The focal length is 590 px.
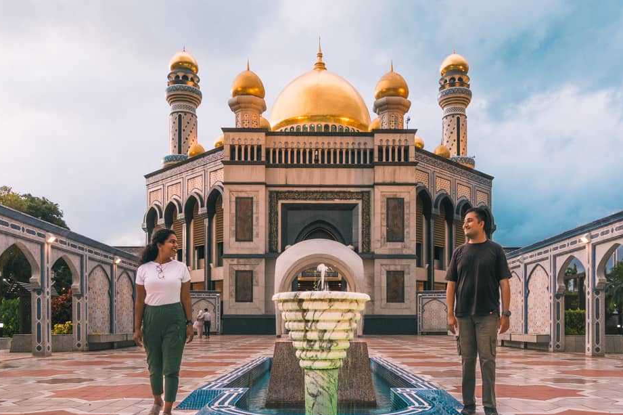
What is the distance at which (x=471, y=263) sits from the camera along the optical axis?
446 centimetres

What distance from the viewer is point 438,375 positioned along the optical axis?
25.6 ft

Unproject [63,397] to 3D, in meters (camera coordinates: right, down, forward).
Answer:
(-2.40, 1.84, 5.76)

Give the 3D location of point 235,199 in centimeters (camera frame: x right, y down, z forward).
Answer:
(-287, -30, 2227)

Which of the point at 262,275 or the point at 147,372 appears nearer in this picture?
the point at 147,372

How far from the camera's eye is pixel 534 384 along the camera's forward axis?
6.68 metres

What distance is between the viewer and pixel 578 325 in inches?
647

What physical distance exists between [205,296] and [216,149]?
7875mm

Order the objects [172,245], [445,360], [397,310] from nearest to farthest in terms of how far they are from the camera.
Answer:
1. [172,245]
2. [445,360]
3. [397,310]

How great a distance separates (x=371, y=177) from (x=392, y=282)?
406 cm

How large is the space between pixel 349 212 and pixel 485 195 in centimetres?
1240

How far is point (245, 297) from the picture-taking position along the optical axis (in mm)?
21825

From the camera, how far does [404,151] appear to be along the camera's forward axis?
74.6 ft

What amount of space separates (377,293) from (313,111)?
10.6 metres

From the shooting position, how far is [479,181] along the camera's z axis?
32.0 m

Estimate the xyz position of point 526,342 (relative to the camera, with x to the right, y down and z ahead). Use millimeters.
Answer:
(5416, 3405, 14779)

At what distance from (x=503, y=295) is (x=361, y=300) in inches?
45.3

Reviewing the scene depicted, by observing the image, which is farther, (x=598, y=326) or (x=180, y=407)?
(x=598, y=326)

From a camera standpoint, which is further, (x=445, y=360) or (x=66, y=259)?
(x=66, y=259)

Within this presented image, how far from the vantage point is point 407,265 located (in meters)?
22.0

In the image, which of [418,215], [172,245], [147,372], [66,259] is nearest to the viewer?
[172,245]

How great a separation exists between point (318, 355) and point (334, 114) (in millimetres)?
25402

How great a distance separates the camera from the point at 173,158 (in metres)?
31.8
